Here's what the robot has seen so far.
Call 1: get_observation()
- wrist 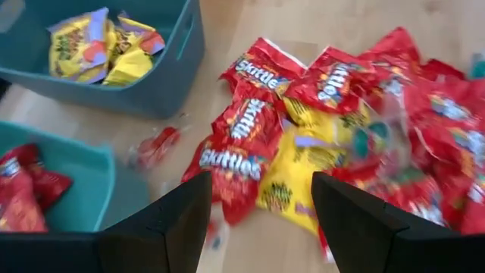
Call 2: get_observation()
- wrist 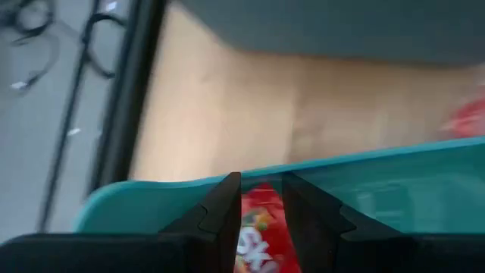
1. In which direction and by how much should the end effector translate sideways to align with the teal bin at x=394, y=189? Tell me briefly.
About 7.1 centimetres right.
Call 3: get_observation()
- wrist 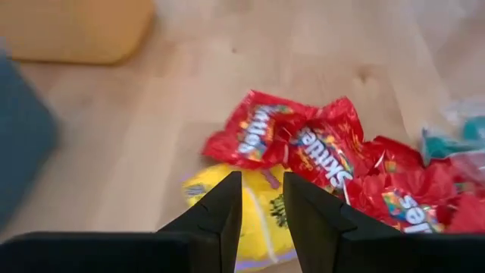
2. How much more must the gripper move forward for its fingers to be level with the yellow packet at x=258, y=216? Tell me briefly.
3.6 centimetres ahead.
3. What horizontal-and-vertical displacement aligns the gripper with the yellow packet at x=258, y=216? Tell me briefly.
Shift it 0.1 centimetres left and 4.6 centimetres down.
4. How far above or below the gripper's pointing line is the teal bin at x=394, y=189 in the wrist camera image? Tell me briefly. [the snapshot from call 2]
A correction of 1.5 centimetres down.
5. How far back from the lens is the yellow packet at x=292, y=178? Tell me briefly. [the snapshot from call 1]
Close to 20.5 centimetres.
